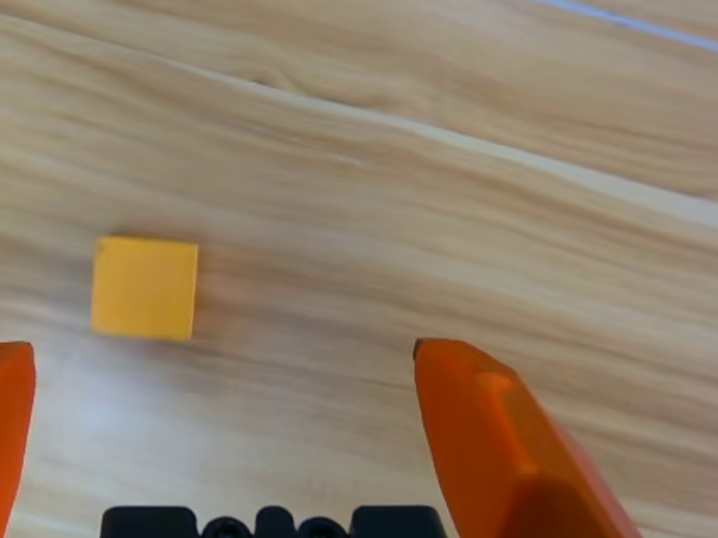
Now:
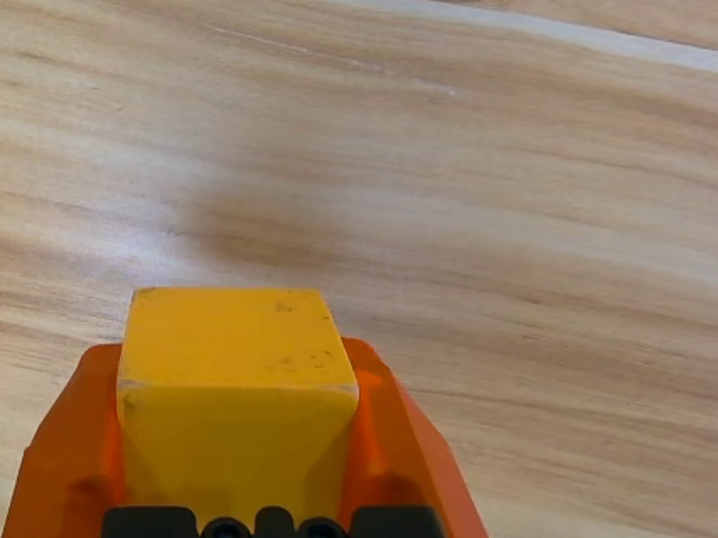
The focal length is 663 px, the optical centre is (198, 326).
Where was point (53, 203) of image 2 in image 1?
[76, 222]
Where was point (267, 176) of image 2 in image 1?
[232, 211]
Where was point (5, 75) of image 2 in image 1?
[53, 130]
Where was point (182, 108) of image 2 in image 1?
[176, 161]
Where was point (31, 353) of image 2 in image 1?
[45, 339]
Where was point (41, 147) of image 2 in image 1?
[72, 182]
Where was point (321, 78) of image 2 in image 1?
[271, 148]
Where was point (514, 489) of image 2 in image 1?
[412, 461]
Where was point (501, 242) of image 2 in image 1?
[392, 266]
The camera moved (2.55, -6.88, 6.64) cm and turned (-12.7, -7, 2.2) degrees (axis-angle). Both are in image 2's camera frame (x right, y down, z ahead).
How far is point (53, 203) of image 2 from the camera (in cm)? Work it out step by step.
In image 1: (76, 222)
Lens distortion: small
Without the rotation = (76, 222) rotated by (12.7, 7, -2.2) degrees = (147, 70)
Disparity in y = 70 - 203 = -133 px
Pixels from centre = 70 - 326 = -256 px
Depth = (focal length · move down - pixels from centre · move ahead) / disparity = (663 · (-6.88) - (-256) · 6.64) / (-133) = (-4561.44 - (-1699.84)) / (-133) = -2861.6 / (-133) = 21.5 cm
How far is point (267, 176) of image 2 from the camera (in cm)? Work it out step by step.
In image 1: (232, 211)
Lens distortion: small
Without the rotation = (232, 211) rotated by (12.7, 7, -2.2) degrees = (312, 45)
Disparity in y = 45 - 176 = -131 px
Pixels from centre = 45 - 326 = -281 px
Depth = (focal length · move down - pixels from centre · move ahead) / disparity = (663 · (-6.88) - (-281) · 6.64) / (-131) = (-4561.44 - (-1865.84)) / (-131) = -2695.6 / (-131) = 20.6 cm
